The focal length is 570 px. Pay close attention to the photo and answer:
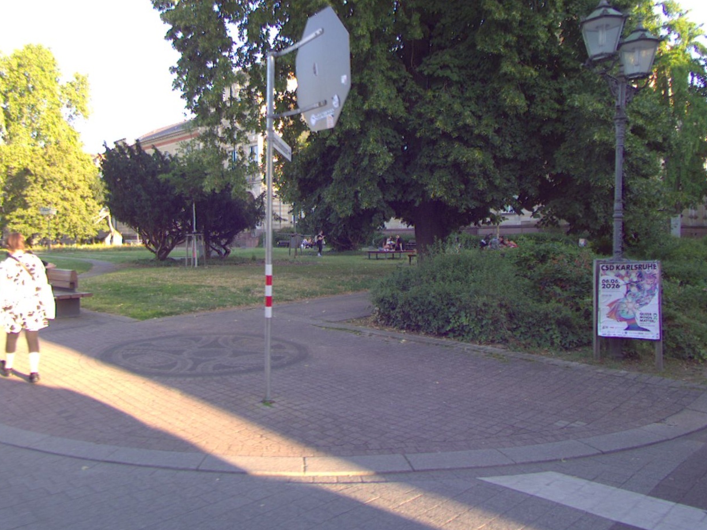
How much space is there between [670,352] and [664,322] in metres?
0.46

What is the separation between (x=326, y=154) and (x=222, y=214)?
8.10 meters

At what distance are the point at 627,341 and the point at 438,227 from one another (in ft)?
33.0

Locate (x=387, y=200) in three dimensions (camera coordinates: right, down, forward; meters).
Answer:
(1.02, -1.94, 18.17)

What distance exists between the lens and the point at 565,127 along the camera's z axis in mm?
16349

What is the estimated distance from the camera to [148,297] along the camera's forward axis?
12076 mm

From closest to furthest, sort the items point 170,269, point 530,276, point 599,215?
point 530,276 → point 599,215 → point 170,269

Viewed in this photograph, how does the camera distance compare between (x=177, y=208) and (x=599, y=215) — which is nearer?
(x=599, y=215)

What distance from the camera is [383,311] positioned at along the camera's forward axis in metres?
9.67

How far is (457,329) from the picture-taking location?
8700mm

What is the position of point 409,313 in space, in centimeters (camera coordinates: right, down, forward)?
(85, 74, 931)

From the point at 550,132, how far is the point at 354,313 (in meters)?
8.03

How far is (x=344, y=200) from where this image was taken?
15012 mm

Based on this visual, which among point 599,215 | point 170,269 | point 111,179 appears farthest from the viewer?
point 111,179

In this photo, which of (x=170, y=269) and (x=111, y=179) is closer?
(x=170, y=269)

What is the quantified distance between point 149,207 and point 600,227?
1525 cm

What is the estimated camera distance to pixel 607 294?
7.34 metres

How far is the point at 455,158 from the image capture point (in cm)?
1431

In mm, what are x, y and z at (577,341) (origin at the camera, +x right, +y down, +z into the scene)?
(2962, 986, 8265)

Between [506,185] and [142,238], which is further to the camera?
[142,238]

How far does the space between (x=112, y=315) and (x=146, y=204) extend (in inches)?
472

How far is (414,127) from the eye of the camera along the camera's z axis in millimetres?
15352

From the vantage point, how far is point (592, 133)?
43.8 feet
